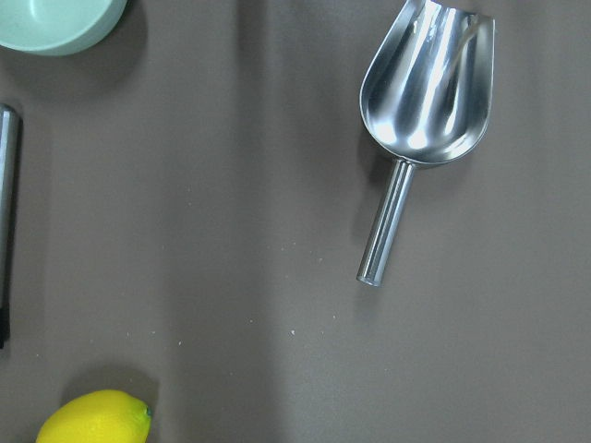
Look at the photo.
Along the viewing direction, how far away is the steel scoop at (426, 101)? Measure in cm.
The steel scoop at (426, 101) sits about 33.7 centimetres away.
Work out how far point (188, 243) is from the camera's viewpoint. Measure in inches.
14.4 inches from the camera.
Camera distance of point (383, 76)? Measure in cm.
Close to 33.1 centimetres.
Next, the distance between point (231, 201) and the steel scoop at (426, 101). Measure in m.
0.179 metres
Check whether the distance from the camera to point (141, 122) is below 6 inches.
No.
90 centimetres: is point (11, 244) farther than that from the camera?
No.
